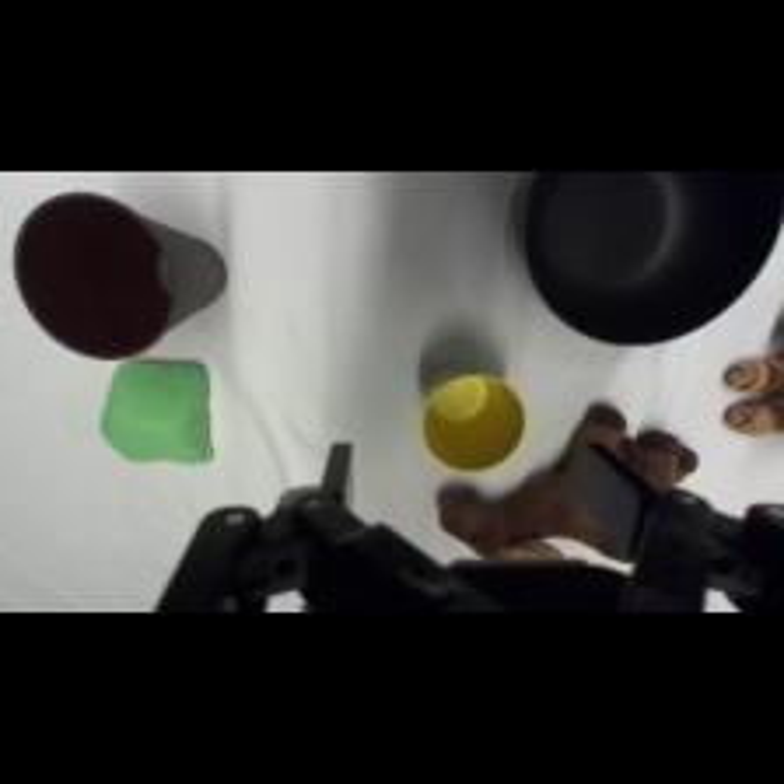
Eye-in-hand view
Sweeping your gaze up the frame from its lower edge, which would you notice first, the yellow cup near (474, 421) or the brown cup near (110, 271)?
the yellow cup
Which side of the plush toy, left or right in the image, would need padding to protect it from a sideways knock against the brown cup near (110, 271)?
left
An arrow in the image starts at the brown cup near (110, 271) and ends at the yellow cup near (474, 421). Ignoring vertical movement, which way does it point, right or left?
right
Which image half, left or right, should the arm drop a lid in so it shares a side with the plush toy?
right
